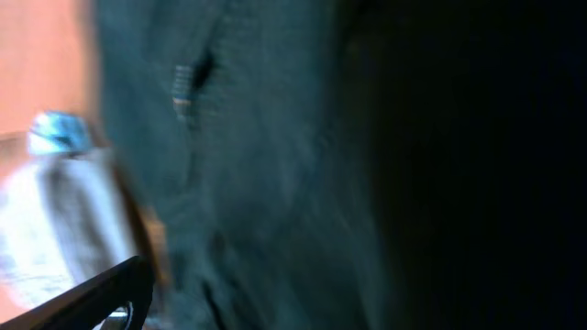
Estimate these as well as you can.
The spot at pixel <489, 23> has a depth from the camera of 10.4 centimetres.
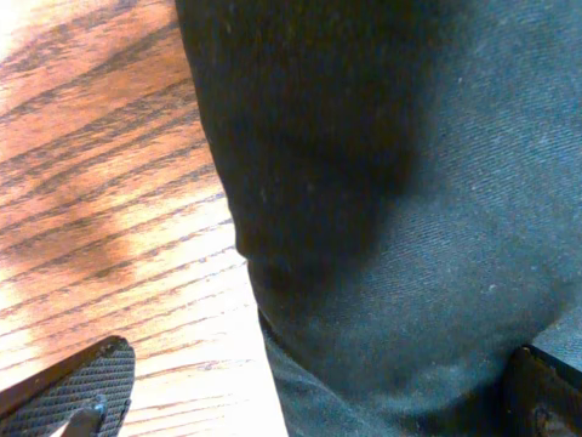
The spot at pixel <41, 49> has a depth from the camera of 9.0 centimetres.
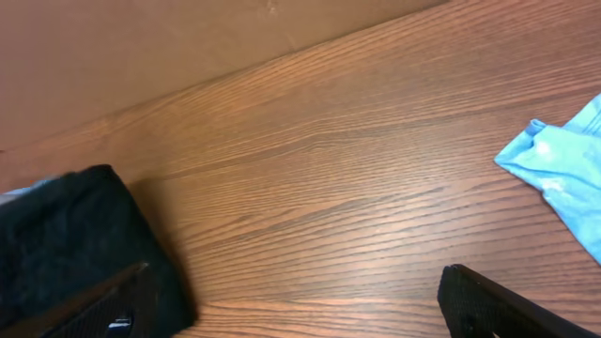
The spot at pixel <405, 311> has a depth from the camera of 34.5 centimetres.
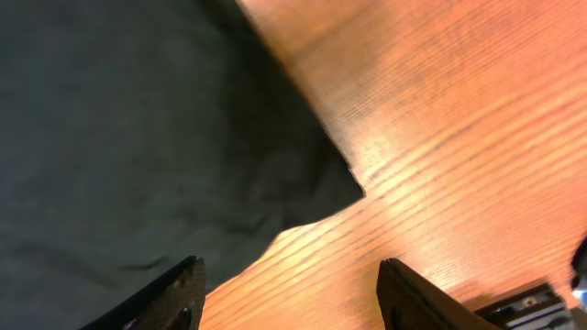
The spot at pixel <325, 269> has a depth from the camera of 24.7 centimetres.
